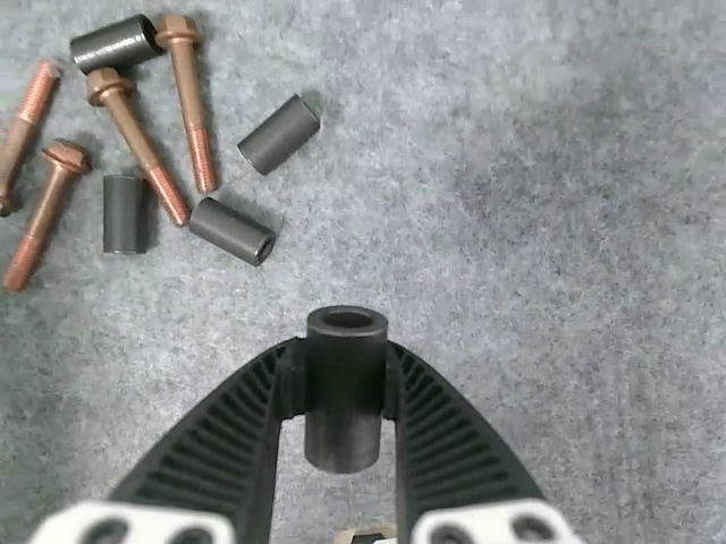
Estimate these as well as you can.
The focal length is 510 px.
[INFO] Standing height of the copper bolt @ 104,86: 1.6 cm
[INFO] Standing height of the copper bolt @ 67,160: 1.6 cm
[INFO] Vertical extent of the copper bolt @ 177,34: 1.7 cm
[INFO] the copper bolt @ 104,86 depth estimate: 22.1 cm
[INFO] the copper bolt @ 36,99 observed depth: 23.2 cm
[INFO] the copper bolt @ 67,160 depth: 22.8 cm
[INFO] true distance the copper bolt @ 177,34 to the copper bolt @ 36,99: 7.4 cm
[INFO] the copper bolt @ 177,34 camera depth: 21.7 cm
